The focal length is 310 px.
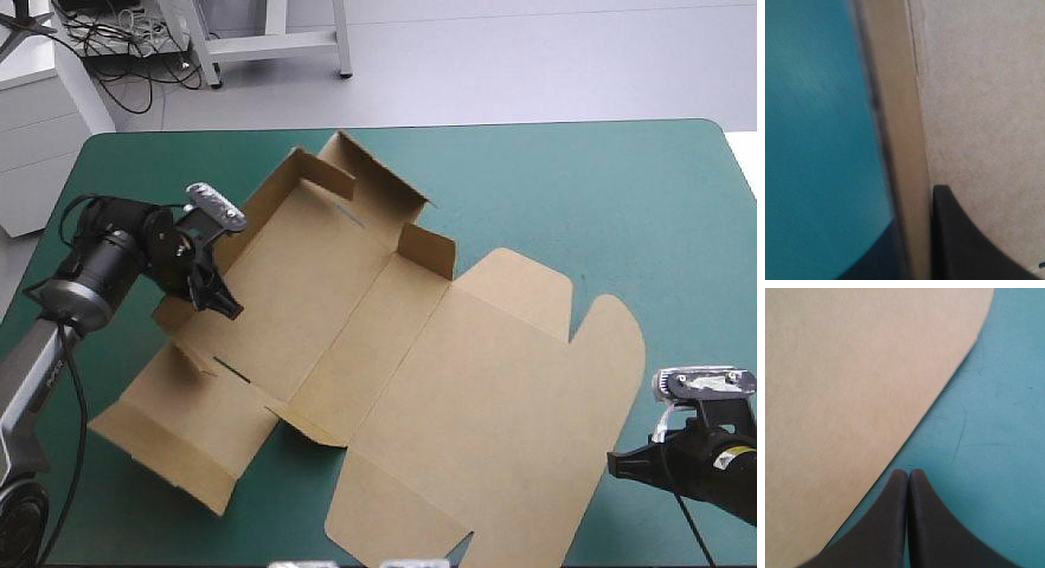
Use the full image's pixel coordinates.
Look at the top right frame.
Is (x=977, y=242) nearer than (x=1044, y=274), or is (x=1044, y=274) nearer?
(x=977, y=242)

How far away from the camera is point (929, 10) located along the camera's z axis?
0.24m

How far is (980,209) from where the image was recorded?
0.867ft

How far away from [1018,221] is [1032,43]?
0.469 ft

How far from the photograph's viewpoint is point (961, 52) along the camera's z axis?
0.25m

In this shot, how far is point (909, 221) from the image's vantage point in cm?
9.1

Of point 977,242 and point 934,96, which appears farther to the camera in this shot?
point 934,96

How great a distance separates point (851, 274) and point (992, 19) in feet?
0.73

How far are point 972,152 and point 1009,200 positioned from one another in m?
0.05

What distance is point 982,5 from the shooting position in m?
0.24

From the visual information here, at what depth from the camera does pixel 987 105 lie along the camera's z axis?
0.25m

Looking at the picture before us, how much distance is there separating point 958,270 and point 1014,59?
20.7 centimetres

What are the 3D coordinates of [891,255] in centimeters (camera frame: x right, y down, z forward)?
(-0.3, 2.7, 7.5)

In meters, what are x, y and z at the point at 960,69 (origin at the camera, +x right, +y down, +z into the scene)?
(0.045, -0.057, 0.250)

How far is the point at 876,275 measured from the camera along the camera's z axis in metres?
0.07

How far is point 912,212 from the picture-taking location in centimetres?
9.6
